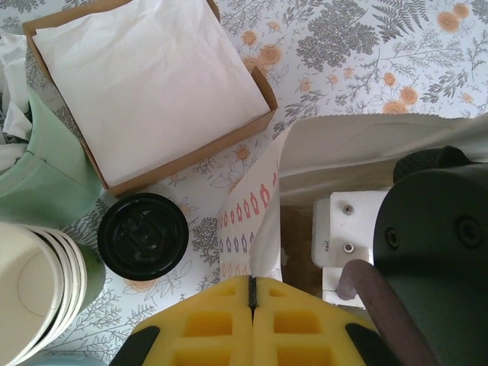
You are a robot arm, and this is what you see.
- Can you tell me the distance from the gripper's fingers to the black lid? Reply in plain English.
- The distance separating the black lid from the fingertips is 25.7cm.
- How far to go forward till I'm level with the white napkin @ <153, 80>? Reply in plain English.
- In the gripper's forward direction, the gap from the tips to the white napkin @ <153, 80> measures 28.6cm.
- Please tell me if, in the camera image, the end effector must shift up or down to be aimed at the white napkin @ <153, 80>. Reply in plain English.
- To point straight at the white napkin @ <153, 80>, the robot's hand shifts in its camera picture up.
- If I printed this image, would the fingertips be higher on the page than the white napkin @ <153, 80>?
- No.
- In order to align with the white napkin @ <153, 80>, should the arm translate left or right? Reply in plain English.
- Horizontally, the white napkin @ <153, 80> is offset from the gripper to the left.
